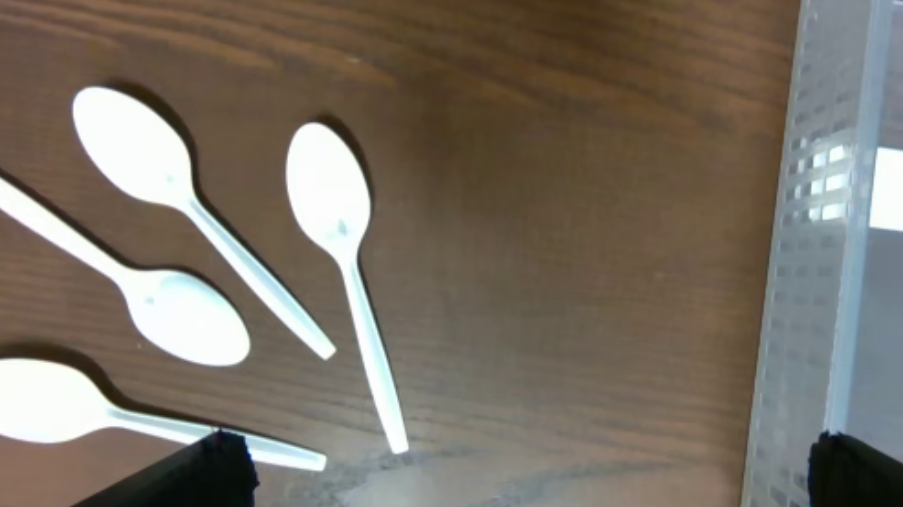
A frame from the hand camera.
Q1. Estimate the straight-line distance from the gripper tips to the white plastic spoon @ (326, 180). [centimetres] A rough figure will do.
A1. approximately 23 centimeters

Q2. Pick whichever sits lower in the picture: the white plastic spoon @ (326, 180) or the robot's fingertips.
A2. the robot's fingertips

